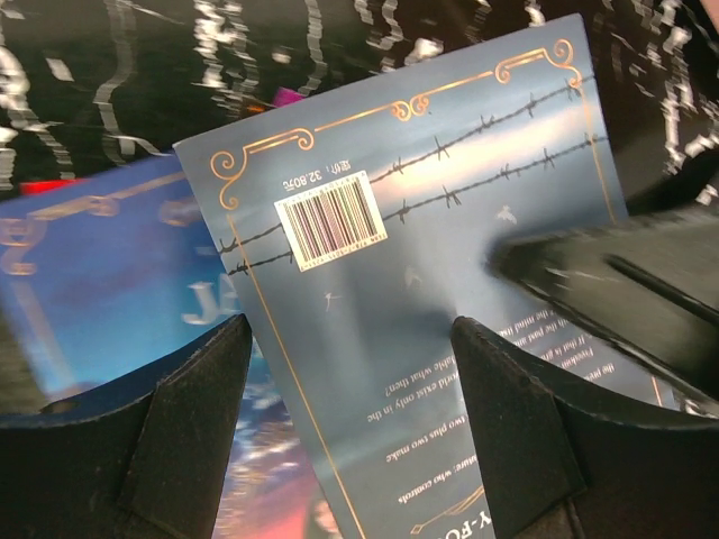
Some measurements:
What's the camera's distance to the spot at pixel 622,266? In mm, please. -> 136 mm
Can you tell how far the spot at pixel 18,283 is from the camera? In mm, please. -> 135 mm
Depth of the spot at pixel 665,332 from the viewer? In mm, please. -> 134 mm
Is the distance from the camera to the spot at pixel 348,444 greater than the distance to the spot at pixel 43,92? (Y/N) -> N
is the spot at pixel 238,389 nearer to camera compared to the spot at pixel 103,502
(Y/N) -> N
Tell me how far it is between the spot at pixel 18,283 and the spot at pixel 622,266. In mm, please. -> 189 mm
